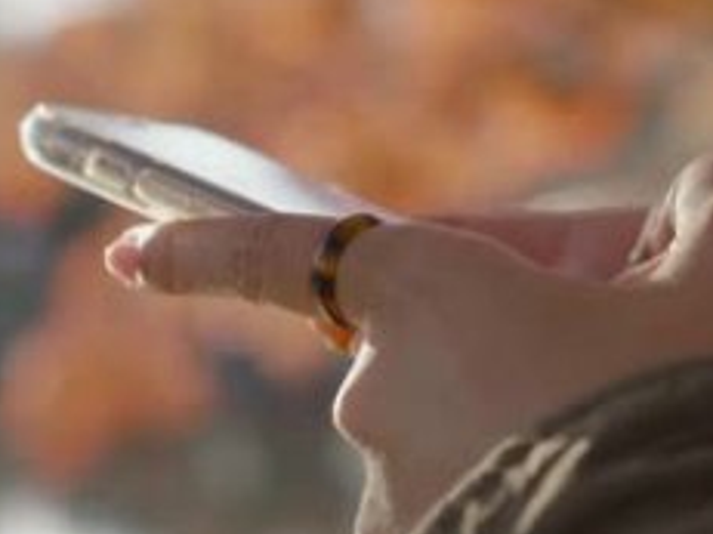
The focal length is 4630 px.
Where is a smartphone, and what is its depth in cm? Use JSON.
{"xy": [171, 168], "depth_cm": 116.7}
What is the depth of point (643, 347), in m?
1.00
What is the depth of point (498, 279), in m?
1.03
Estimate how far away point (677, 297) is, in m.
1.02
